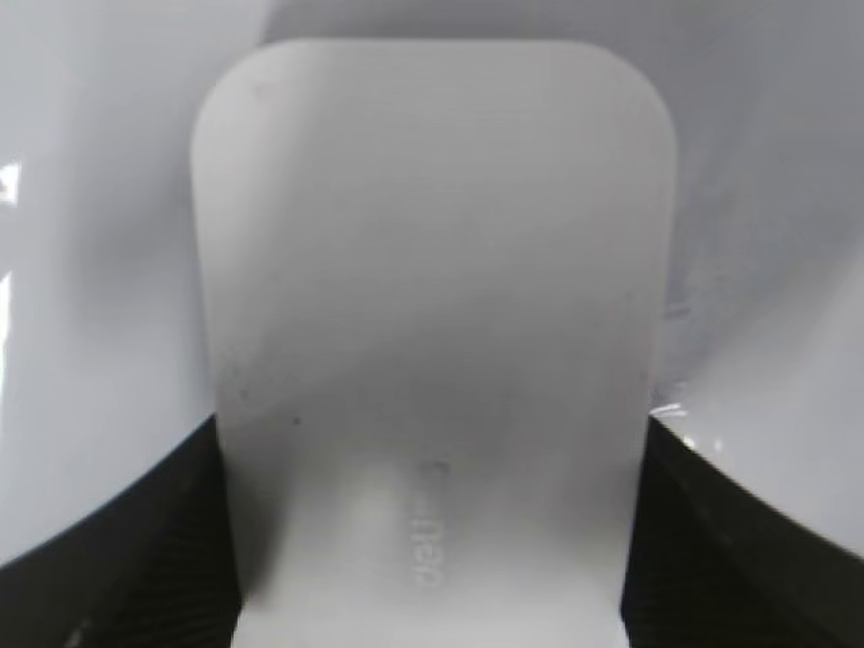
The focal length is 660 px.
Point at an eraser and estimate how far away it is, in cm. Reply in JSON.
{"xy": [434, 311], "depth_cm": 8.9}
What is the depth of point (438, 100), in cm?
8.1
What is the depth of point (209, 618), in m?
0.091
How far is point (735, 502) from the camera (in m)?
0.081
